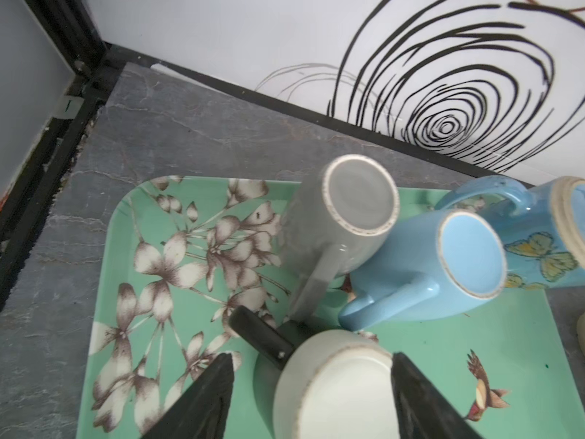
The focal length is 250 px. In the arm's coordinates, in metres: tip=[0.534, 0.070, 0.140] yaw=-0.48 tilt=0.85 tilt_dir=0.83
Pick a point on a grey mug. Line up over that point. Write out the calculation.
Grey mug: at (359, 195)
Spot straight below the gripper: (281, 349)
Offset right in the image ≈ 0.039 m
Offset up in the image ≈ 0.082 m
Image right, in the arm's axes = (cos(yaw), sin(yaw)) = (cos(-0.48), sin(-0.48)) = (0.887, -0.462)
Image up, in the arm's axes = (-sin(yaw), cos(yaw)) = (0.462, 0.887)
Move = offset right × image right + offset up × image up = 0.039 × (0.887, -0.462) + 0.082 × (0.462, 0.887) = (0.072, 0.055) m
Target = tip + move = (0.534, 0.070) + (0.072, 0.055) = (0.606, 0.125) m
Length of the move = √(0.072² + 0.055²) = 0.091 m
Lined up before the move (within 0.02 m)? 0.091 ≥ 0.02, so no
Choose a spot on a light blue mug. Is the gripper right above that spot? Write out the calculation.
Light blue mug: at (469, 255)
Spot straight below the gripper: (281, 349)
Offset right in the image ≈ 0.115 m
Offset up in the image ≈ 0.051 m
Image right, in the arm's axes = (cos(yaw), sin(yaw)) = (cos(-0.48), sin(-0.48)) = (0.887, -0.462)
Image up, in the arm's axes = (-sin(yaw), cos(yaw)) = (0.462, 0.887)
Move = offset right × image right + offset up × image up = 0.115 × (0.887, -0.462) + 0.051 × (0.462, 0.887) = (0.126, -0.008) m
Target = tip + move = (0.534, 0.070) + (0.126, -0.008) = (0.660, 0.062) m
Length of the move = √(0.126² + (-0.008)²) = 0.126 m
Lined up (within 0.02 m)? 0.126 ≥ 0.02, so no
